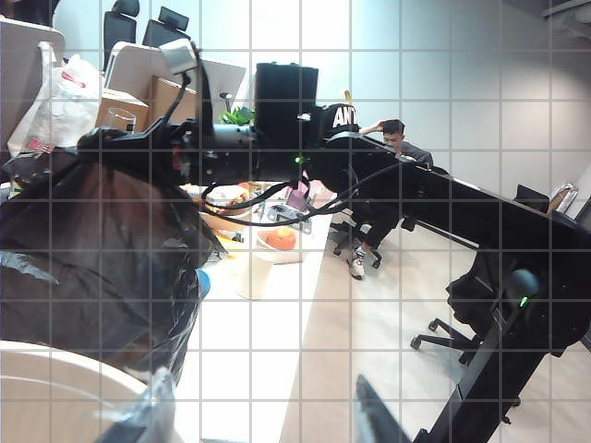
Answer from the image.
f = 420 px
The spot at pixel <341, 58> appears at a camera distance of 15.3 ft.
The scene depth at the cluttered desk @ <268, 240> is 3.7 ft.
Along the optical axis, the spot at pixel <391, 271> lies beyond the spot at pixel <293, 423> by 6.6 ft.
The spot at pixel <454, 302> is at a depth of 8.8 ft.
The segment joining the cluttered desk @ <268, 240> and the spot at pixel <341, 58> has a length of 13.3 ft.
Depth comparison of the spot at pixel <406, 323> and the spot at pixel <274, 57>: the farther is the spot at pixel <274, 57>.
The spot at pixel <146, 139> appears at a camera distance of 1.2 ft.
